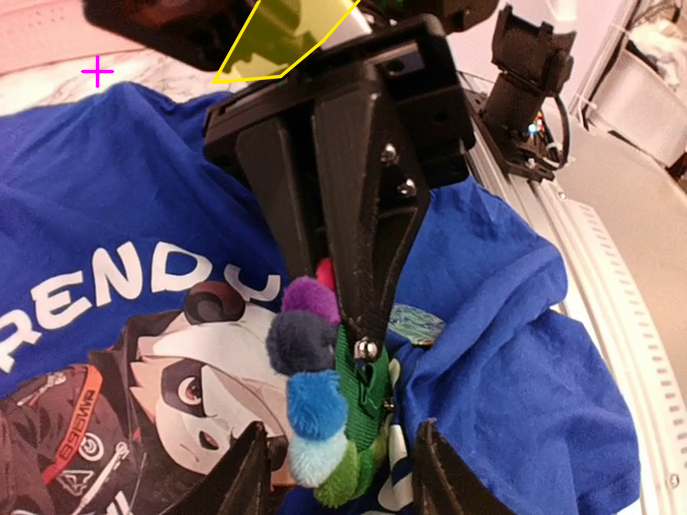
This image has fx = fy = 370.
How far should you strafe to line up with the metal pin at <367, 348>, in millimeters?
The lateral move that lines the hand up with the metal pin at <367, 348> is 7 mm to the right.
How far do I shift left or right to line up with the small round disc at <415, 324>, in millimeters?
Compared with the fingertips, the small round disc at <415, 324> sits off to the side by 29 mm to the right.
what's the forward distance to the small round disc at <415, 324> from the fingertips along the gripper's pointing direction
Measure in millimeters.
Along the tool axis, the small round disc at <415, 324> sits beyond the tool tip by 56 mm.
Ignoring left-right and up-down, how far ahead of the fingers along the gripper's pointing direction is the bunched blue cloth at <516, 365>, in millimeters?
Along the tool axis, the bunched blue cloth at <516, 365> sits beyond the tool tip by 63 mm.
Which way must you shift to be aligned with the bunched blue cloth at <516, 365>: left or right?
Relative to the gripper, the bunched blue cloth at <516, 365> is on the right.
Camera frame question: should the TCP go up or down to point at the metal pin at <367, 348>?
Per the wrist feed, pointing the jaws at the metal pin at <367, 348> needs a move up.
